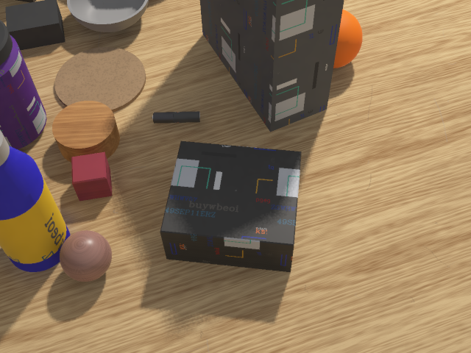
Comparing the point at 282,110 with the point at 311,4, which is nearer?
the point at 311,4

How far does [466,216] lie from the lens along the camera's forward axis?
1.659ft

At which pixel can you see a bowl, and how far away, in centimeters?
[107, 13], 65.8 centimeters

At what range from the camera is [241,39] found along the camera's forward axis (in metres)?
0.538

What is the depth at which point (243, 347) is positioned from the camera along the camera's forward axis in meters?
0.444

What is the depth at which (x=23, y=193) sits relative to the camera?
0.410 meters

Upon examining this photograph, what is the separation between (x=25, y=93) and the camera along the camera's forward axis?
1.699 ft

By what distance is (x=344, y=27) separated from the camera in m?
0.567

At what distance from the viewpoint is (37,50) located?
63.2 centimetres

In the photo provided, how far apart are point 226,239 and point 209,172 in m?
0.062

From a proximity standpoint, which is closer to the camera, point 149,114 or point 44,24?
point 149,114

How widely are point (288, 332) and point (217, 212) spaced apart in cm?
10.5

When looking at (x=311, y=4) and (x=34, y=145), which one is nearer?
(x=311, y=4)

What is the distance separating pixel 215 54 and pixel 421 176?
242 millimetres

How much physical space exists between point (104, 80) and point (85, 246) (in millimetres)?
211

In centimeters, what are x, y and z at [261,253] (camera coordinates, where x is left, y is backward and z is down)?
(-2.0, -45.8, 5.9)

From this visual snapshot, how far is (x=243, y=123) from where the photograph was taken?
569 millimetres

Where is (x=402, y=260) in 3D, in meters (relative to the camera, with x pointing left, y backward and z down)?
(-0.134, -0.483, 0.068)
